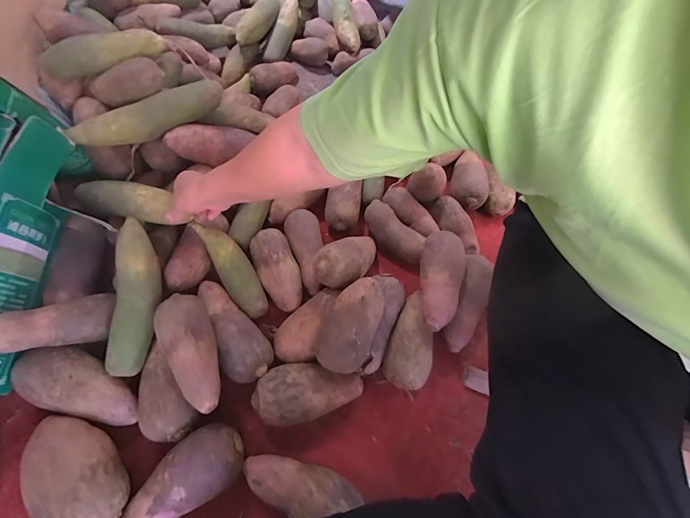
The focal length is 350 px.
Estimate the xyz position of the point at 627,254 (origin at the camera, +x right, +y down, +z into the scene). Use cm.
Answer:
(17.0, -0.3, 20.9)

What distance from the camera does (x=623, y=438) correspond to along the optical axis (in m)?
0.24

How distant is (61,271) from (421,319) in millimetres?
572

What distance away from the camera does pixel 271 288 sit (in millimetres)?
590

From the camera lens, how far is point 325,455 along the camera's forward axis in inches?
20.26

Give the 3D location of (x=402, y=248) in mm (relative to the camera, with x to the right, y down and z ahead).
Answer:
(111, -19, 667)

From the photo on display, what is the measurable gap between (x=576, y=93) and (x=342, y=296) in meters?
0.39

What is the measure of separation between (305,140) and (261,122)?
1.233 feet

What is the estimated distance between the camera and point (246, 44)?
0.88 m

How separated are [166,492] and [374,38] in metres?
1.11

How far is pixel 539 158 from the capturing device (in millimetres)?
202

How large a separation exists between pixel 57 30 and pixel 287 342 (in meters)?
0.66

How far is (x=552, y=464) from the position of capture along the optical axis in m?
0.25

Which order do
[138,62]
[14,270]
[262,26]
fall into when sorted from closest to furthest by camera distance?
[14,270] < [138,62] < [262,26]

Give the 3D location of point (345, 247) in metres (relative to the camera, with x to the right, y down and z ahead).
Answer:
(0.001, -0.019, 0.575)

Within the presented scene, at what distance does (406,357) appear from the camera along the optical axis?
21.02 inches

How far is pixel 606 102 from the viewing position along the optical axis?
166 mm

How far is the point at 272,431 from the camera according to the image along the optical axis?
1.698 feet

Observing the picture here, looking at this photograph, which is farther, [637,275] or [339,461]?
[339,461]

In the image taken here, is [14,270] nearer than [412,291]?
Yes

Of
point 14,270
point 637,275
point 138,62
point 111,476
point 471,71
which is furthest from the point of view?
point 138,62

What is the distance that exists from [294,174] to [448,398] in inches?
17.76

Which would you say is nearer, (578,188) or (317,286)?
(578,188)
